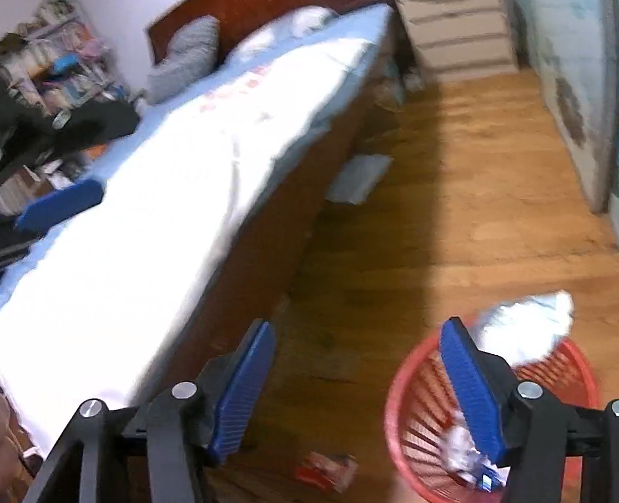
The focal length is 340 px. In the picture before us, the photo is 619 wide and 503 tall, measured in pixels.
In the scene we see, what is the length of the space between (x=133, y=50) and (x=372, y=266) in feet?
8.77

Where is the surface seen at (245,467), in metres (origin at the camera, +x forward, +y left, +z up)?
(0.643, 0.157, -0.477)

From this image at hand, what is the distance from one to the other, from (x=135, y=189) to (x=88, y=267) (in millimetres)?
342

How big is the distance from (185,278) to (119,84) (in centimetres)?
302.5

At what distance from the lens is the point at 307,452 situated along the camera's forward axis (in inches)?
24.17

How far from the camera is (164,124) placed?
1205mm

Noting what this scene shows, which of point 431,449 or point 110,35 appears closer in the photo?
point 431,449

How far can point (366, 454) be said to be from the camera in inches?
22.13

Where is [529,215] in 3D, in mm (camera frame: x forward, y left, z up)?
(747, -566, 90)

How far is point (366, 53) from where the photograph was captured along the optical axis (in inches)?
32.90

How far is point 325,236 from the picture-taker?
3.414 feet

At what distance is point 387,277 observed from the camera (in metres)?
0.83

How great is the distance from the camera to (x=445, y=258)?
0.79 meters

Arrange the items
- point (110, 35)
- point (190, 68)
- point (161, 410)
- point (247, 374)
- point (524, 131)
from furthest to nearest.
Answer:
1. point (110, 35)
2. point (190, 68)
3. point (524, 131)
4. point (247, 374)
5. point (161, 410)

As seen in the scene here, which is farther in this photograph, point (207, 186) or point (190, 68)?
point (190, 68)

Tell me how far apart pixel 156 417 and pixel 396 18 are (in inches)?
69.41

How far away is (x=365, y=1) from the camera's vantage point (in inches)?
54.58

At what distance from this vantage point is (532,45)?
1064 millimetres

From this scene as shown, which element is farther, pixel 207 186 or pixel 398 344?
pixel 398 344

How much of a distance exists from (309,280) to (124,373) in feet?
2.28

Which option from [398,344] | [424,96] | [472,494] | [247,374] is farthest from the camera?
[424,96]

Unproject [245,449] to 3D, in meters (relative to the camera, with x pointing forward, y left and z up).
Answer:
(0.673, 0.158, -0.447)

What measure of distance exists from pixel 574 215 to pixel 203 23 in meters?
2.16
